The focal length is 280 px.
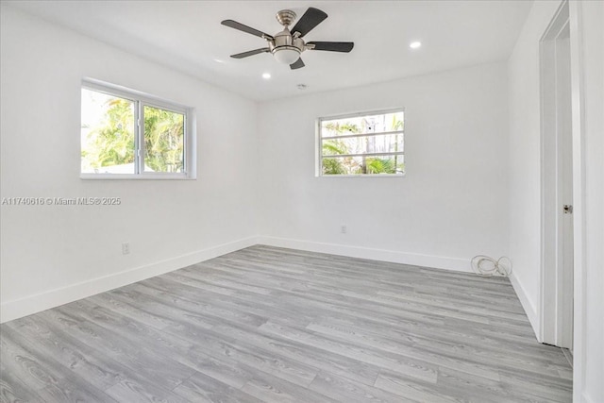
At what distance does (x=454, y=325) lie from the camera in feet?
7.19

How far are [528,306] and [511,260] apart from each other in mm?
978

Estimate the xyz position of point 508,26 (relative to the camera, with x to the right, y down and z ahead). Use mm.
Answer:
(1866, -1580, 2529)

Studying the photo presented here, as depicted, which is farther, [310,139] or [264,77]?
[310,139]

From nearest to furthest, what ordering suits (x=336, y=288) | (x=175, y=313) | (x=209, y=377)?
1. (x=209, y=377)
2. (x=175, y=313)
3. (x=336, y=288)

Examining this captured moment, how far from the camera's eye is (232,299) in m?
2.69

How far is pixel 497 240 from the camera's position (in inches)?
132

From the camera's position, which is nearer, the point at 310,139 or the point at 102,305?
the point at 102,305

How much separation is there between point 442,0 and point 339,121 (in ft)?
7.70

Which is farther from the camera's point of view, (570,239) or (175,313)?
(175,313)

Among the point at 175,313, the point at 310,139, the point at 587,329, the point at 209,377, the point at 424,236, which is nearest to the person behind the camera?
the point at 587,329

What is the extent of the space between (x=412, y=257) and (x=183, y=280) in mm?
2935

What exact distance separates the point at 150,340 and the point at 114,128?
2340 millimetres

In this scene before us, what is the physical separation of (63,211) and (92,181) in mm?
380

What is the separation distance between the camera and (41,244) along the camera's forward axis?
2.46 meters

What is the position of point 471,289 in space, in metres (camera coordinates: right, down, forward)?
(1.77, 0.92, 2.93)

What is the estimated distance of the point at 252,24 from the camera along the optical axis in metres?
2.49

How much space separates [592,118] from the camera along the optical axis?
1.15 m

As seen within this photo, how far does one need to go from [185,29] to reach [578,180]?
3.05 meters

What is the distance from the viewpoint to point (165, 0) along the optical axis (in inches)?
85.4

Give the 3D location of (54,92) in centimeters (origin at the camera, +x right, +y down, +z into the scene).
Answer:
(-223, -98, 252)

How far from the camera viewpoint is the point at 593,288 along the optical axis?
1155mm

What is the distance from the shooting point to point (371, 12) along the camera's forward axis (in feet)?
7.61
